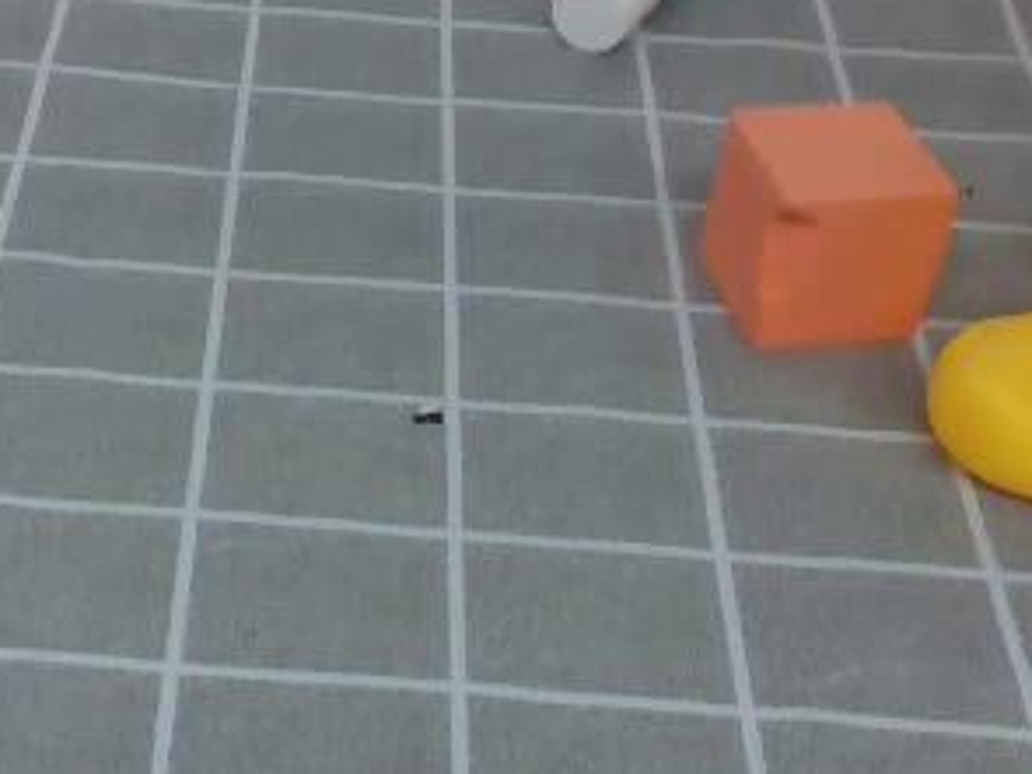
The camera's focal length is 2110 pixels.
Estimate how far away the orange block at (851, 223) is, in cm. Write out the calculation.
Physical size ≈ 5.2 cm
Endpoints: (703, 231), (951, 219)
Size in the image = sqrt((951 - 703)^2 + (231 - 219)^2) = 248 px
Depth = focal length * physical size / size in the image = 2110 * 5.2 / 248 = 44.2 cm
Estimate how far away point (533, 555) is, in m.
0.393
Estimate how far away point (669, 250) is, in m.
0.472
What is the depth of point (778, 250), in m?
0.431
